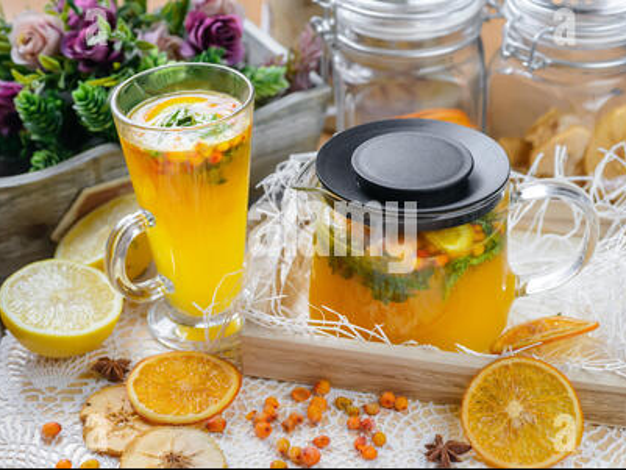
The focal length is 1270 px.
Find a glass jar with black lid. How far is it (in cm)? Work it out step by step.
Pixel: (422, 235)
Edges: (300, 181), (575, 272)
Size in the image = sqrt((575 - 300)^2 + (272 - 181)^2) = 290 px
True size: about 15.1 cm
Distance from the camera = focal length * true size / size in the image = 1270 * 15.1 / 290 = 66.1 cm
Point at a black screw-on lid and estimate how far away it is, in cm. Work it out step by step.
Pixel: (417, 169)
Edges: (317, 156), (508, 180)
Size in the image = sqrt((508 - 317)^2 + (180 - 156)^2) = 193 px
True size: about 9.9 cm
Distance from the camera = focal length * true size / size in the image = 1270 * 9.9 / 193 = 65.1 cm
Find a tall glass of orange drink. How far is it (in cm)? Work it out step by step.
Pixel: (184, 197)
Edges: (184, 63), (191, 347)
Size in the image = sqrt((191 - 184)^2 + (347 - 63)^2) = 284 px
True size: about 15.8 cm
Distance from the camera = focal length * true size / size in the image = 1270 * 15.8 / 284 = 70.7 cm
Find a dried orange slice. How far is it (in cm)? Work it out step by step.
Pixel: (522, 414)
Edges: (462, 398), (581, 431)
Size in the image = sqrt((581 - 462)^2 + (431 - 398)^2) = 123 px
True size: about 6.4 cm
Distance from the camera = focal length * true size / size in the image = 1270 * 6.4 / 123 = 66.1 cm
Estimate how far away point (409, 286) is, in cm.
66.4
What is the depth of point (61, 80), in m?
0.783
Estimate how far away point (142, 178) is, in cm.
69.1
